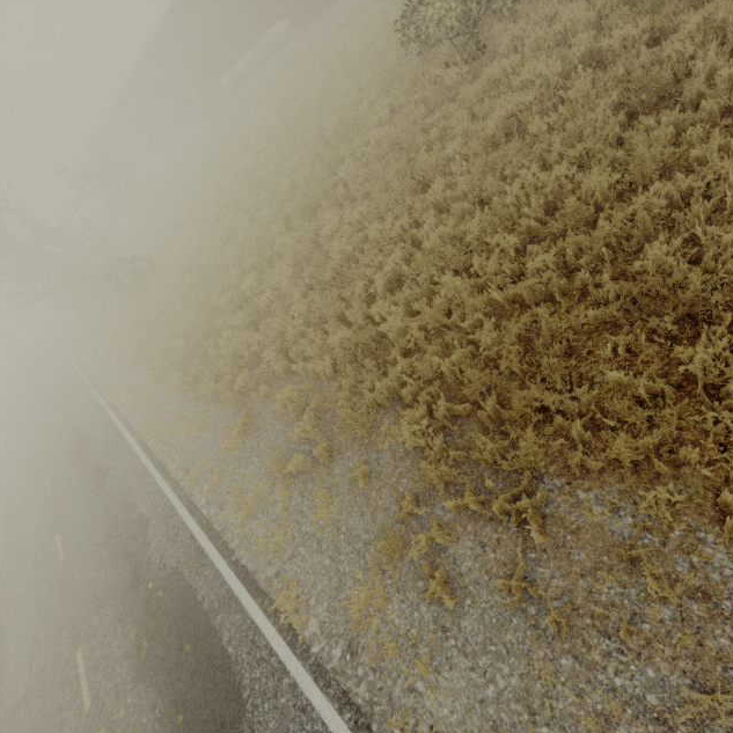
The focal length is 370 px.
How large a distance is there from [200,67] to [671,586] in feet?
107

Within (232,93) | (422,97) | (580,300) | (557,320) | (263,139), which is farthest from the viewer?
(232,93)

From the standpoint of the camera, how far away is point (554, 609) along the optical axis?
3.57 meters

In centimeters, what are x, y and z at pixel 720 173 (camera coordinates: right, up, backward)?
(423, 231, -440)

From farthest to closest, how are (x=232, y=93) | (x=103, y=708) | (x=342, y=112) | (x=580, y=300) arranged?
1. (x=232, y=93)
2. (x=342, y=112)
3. (x=103, y=708)
4. (x=580, y=300)

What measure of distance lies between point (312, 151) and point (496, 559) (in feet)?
41.0

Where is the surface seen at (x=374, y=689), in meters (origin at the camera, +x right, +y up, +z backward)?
(0.09, -3.73, -4.29)

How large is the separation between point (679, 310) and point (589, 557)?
8.84 feet

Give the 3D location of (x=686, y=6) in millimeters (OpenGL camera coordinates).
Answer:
(4795, 5402, -5527)

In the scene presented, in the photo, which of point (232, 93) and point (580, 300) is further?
point (232, 93)

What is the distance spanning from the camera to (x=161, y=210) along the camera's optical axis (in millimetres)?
25034

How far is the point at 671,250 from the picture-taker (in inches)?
154

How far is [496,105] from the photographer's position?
23.8ft

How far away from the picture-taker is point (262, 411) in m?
8.11

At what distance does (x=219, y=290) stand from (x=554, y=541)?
11.5 meters

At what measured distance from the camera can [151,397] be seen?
494 inches

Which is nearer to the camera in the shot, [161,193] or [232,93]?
[232,93]

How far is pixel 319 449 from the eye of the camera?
617 cm

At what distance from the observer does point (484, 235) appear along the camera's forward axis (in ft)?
19.1

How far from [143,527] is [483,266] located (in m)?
9.36

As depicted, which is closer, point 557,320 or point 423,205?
point 557,320

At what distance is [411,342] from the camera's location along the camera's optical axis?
19.9 ft
